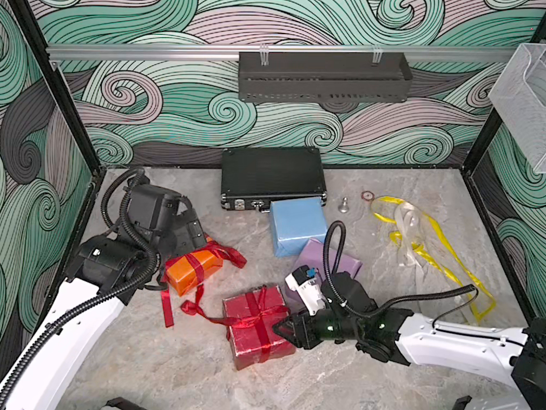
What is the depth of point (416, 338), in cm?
57.8
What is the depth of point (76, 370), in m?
0.443
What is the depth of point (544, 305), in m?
0.954
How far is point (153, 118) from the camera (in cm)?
115.4
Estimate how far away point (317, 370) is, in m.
0.844
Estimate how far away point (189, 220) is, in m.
0.671
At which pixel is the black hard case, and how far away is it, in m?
(261, 177), 1.161 m
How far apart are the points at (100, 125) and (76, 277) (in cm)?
81.0
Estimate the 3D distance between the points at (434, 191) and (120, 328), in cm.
94.4
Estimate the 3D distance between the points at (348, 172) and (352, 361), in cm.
57.8
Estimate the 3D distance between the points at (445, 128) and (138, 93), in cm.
90.0
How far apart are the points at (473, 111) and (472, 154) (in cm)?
15.7
